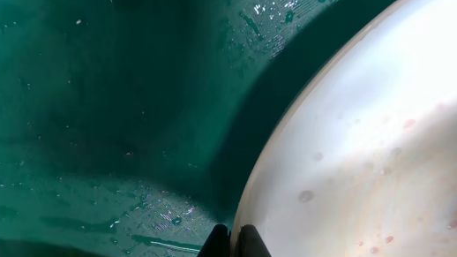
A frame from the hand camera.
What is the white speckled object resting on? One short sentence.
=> It's resting on a dark green, shiny surface.
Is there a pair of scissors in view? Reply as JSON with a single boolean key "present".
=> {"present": false}
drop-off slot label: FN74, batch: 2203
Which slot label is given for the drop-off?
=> FN74
How far is the point near (82, 110) in front of your fingers, counting only the direction they point, in cm?
=> 0.7 cm
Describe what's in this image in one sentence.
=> A close-up of a white, round-edged object with reddish-brown and grey spots on a glossy dark green surface with wet-looking patches, with dark gripper tips at the bottom edge.
